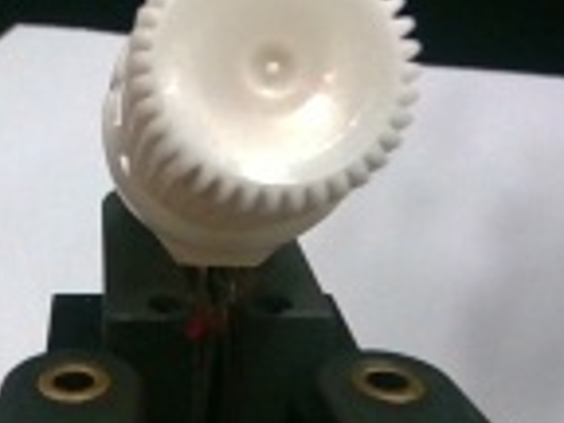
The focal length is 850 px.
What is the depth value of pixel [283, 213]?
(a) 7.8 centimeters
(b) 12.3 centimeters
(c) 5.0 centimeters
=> a
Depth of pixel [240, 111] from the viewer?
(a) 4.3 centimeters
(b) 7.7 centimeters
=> b
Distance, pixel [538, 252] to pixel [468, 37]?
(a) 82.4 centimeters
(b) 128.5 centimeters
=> a
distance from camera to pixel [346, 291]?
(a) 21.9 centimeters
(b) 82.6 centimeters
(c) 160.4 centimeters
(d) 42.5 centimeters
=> d
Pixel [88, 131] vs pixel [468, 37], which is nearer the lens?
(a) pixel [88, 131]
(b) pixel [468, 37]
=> a
